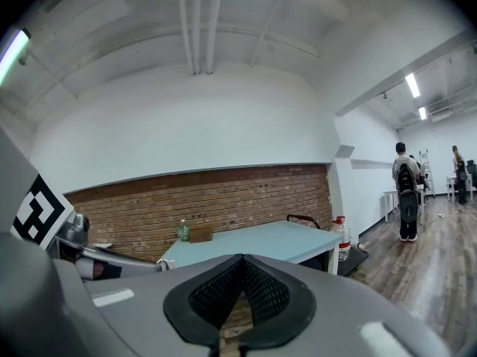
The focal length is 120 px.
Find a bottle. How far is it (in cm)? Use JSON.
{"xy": [345, 245], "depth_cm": 108.7}
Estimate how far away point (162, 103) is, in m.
1.07
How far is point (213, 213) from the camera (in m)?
1.26
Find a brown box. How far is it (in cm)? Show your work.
Pixel: (200, 232)
Edge pixels: (189, 233), (212, 233)
Size in pixels = 212 - 189 = 23 px
Actual size ~ 18.8 cm
Depth = focal length * actual size / size in pixels = 120 * 18.8 / 23 = 98.1 cm
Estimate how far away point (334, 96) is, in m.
1.29
